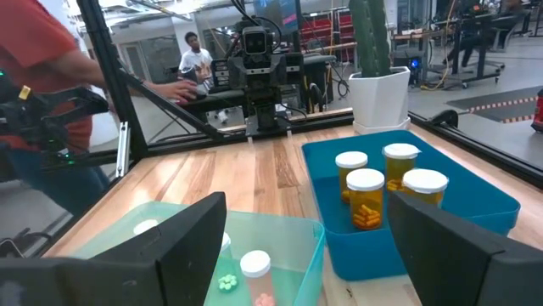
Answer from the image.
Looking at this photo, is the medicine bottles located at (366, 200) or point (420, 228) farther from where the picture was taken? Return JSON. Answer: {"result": "medicine bottles located at (366, 200)"}
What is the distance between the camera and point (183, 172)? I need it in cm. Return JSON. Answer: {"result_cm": 64.2}
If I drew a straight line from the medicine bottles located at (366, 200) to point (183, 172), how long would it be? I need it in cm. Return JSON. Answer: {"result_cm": 44.5}
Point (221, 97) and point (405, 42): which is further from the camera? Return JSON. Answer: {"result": "point (405, 42)"}
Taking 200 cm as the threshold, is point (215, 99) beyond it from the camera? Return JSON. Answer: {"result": false}
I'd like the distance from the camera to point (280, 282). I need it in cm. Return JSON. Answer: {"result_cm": 30.0}
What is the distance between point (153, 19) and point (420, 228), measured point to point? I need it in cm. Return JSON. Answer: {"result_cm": 509.0}
